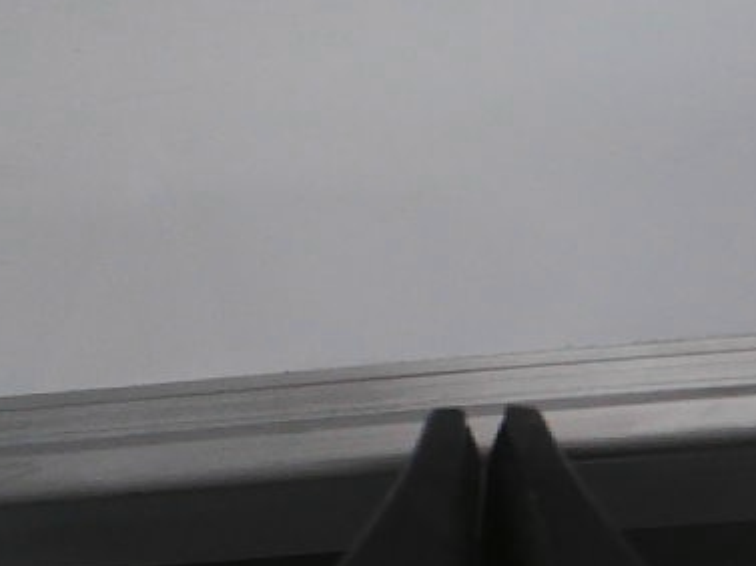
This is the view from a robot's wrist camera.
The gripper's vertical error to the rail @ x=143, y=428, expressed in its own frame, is 0.032 metres down.
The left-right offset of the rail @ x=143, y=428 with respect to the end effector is 0.061 metres to the left.
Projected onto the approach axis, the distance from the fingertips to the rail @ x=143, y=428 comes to 0.060 metres.
